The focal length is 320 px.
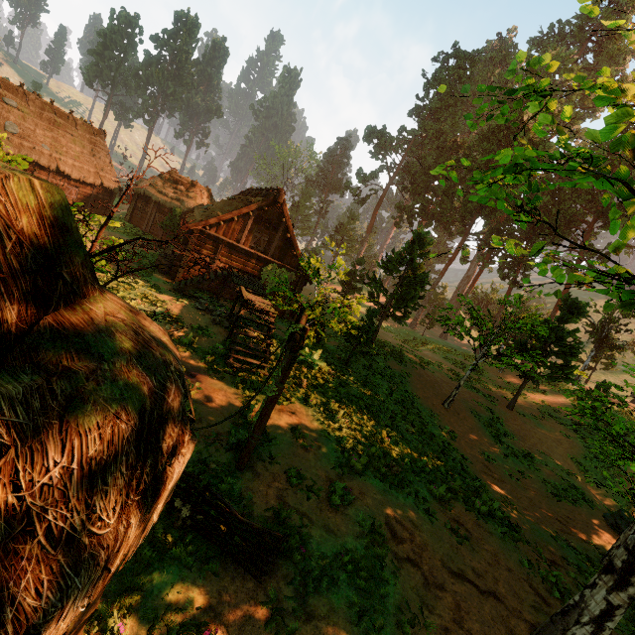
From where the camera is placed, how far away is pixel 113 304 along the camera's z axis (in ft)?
6.77

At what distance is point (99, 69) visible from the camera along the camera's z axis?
216ft

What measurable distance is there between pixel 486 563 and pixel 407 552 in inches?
105

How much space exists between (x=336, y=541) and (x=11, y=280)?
7.83 metres

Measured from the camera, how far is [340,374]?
1583cm

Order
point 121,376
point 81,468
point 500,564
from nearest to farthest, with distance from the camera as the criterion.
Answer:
point 81,468, point 121,376, point 500,564

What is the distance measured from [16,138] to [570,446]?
44593 millimetres

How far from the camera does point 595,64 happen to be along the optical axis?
167 ft

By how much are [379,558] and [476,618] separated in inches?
88.0

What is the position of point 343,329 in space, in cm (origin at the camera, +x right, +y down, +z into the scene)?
(106, 50, 1276)

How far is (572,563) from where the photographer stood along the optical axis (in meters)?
10.2

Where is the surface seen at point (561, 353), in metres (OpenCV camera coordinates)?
(16.22, 2.41, 21.14)

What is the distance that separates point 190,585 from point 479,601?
6.33 metres

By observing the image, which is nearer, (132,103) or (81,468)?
(81,468)

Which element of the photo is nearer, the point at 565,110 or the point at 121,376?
the point at 121,376

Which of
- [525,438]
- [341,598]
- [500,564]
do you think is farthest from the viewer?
[525,438]

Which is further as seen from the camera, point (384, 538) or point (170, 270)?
point (170, 270)

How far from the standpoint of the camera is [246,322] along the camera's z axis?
52.9ft

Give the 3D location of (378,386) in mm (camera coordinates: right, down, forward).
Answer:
(3264, 3689, 16984)

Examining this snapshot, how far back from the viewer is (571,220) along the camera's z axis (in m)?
34.3

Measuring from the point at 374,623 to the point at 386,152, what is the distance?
53.5m

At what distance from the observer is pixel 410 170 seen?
45.9 meters

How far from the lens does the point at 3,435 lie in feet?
3.82
